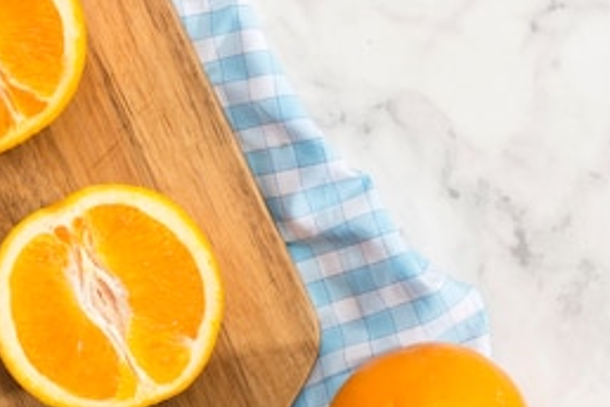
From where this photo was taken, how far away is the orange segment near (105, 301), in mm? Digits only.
762
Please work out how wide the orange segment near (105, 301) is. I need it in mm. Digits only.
75
